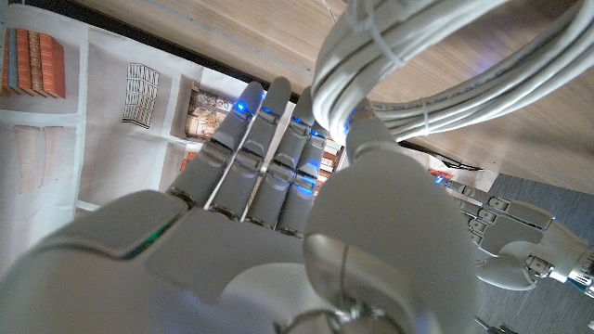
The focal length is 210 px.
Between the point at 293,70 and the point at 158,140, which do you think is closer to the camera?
the point at 293,70

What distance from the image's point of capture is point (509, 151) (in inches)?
16.37

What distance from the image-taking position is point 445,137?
48.0cm

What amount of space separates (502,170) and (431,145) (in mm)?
240

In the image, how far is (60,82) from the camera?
0.421 metres

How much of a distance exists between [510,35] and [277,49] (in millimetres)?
254

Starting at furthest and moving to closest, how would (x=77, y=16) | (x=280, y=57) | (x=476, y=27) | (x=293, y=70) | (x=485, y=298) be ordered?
(x=485, y=298), (x=77, y=16), (x=293, y=70), (x=280, y=57), (x=476, y=27)

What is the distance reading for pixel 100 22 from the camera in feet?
1.470

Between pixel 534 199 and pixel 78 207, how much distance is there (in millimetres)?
1910

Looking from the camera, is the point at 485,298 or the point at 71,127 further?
the point at 485,298

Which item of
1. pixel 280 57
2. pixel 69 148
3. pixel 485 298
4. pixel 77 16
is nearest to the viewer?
pixel 280 57

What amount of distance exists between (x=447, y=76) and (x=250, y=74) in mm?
447

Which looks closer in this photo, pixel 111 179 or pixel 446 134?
pixel 446 134

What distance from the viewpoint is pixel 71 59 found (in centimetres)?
42.9

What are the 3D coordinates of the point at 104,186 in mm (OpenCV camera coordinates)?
(-469, 34, 513)

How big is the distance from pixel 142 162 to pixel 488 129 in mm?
721

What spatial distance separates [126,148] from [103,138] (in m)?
0.056

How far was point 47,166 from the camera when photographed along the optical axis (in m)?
0.455

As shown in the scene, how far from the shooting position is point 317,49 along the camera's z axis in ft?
0.854

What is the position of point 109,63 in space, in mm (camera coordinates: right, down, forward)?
(-413, -225, 462)

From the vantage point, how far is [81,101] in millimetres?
463

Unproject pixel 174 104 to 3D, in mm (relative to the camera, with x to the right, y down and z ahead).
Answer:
(-298, -157, 517)

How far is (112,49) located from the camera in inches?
17.91
